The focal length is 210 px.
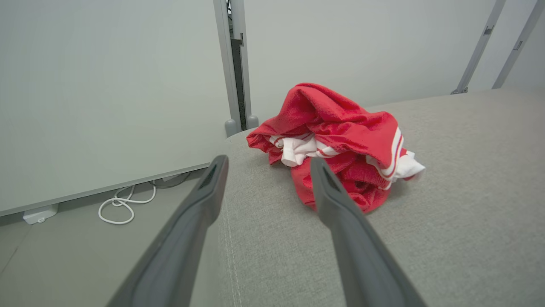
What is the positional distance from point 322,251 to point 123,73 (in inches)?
24.37

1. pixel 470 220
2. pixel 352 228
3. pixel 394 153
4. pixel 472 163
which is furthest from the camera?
pixel 472 163

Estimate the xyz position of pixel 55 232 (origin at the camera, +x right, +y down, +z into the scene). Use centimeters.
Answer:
(-70.3, 26.3, 63.5)

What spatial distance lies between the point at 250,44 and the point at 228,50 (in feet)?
0.21

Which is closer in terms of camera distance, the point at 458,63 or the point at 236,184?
the point at 236,184

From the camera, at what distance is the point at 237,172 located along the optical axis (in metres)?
0.34

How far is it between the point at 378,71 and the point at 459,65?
47.6cm

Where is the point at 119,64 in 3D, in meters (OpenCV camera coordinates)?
(-0.385, -0.223, 0.514)

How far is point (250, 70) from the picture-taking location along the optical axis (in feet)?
2.08

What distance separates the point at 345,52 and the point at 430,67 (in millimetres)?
463

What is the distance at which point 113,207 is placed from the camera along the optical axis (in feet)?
2.35

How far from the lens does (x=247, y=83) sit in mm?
656

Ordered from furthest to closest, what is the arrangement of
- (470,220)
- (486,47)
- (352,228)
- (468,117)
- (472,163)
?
1. (486,47)
2. (468,117)
3. (472,163)
4. (470,220)
5. (352,228)

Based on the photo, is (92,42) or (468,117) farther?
(92,42)

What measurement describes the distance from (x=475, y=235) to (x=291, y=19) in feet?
2.04

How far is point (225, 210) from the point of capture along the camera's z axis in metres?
0.29

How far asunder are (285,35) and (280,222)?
1.832ft

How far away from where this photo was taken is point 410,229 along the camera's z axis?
0.22 metres

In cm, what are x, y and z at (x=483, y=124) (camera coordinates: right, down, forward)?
(42.2, -5.5, 39.1)

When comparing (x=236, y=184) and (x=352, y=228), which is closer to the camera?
(x=352, y=228)

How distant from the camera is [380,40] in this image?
71.2cm

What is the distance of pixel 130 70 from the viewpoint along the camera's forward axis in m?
0.53

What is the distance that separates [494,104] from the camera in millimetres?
476
